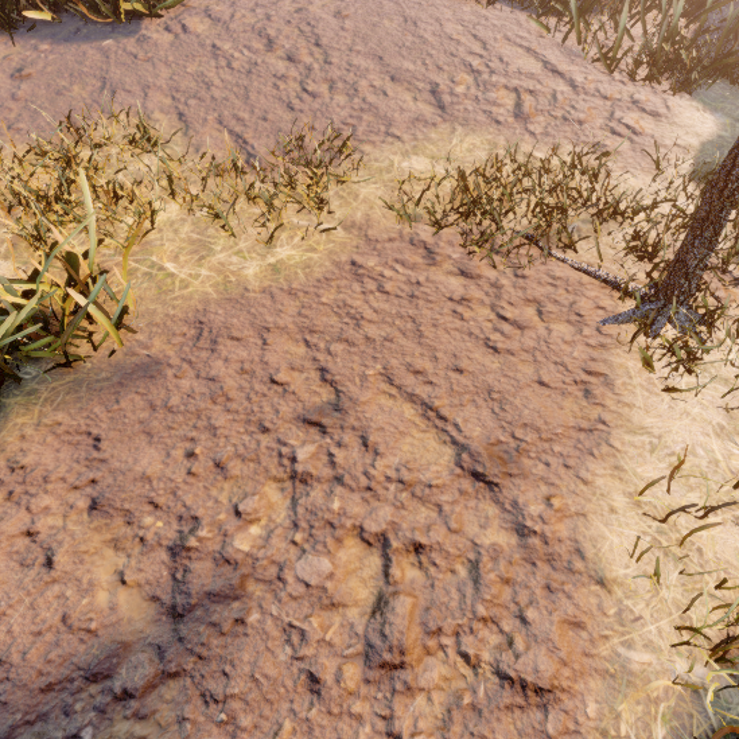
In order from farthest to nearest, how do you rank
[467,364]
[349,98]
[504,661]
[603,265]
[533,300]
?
1. [349,98]
2. [603,265]
3. [533,300]
4. [467,364]
5. [504,661]

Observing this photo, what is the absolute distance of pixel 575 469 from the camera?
3.08 meters

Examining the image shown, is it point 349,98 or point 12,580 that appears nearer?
point 12,580

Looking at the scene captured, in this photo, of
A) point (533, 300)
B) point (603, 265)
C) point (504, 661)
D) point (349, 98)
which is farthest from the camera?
point (349, 98)

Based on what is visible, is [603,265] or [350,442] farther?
[603,265]

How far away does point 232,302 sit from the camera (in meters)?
4.30

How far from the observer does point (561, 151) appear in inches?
238

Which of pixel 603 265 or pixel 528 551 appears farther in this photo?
pixel 603 265

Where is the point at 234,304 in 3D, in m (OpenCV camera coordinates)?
(-1.31, -0.62, 4.27)

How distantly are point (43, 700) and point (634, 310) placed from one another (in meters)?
5.10

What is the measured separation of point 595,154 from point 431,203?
8.72ft

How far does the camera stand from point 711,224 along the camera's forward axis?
11.5 feet

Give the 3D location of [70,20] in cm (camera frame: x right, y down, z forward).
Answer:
(-469, -547, 715)

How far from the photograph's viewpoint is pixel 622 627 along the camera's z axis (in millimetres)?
2373

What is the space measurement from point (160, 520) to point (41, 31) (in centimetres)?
826

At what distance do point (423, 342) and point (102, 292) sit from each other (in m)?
3.18

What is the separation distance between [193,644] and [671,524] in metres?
3.06

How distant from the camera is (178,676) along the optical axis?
2.21m

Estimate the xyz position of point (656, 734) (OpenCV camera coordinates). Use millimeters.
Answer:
(1440, 1833, 2050)

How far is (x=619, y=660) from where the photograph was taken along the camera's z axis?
89.2 inches

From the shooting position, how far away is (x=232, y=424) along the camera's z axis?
331cm

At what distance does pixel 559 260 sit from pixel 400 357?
235 cm

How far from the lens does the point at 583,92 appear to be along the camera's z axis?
6.71 meters
